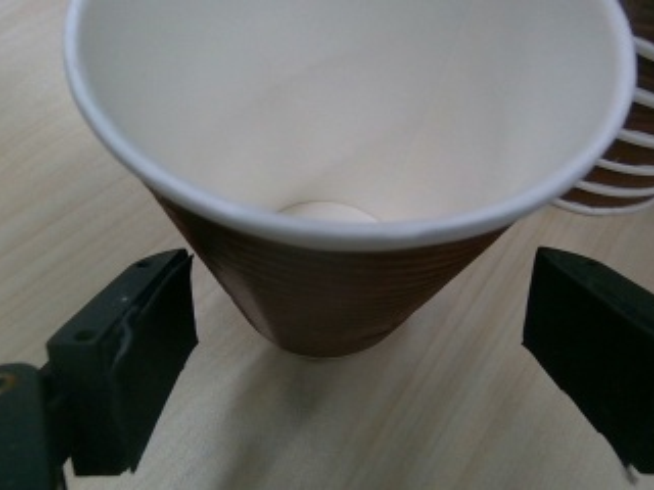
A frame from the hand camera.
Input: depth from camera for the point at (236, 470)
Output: Roughly 13.4 cm.
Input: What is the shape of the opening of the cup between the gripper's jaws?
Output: Round
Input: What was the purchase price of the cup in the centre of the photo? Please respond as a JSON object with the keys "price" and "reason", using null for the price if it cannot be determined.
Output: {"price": null, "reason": "The purchase price cannot be determined from the photo."}
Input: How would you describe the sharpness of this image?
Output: Somewhat soft and grainy
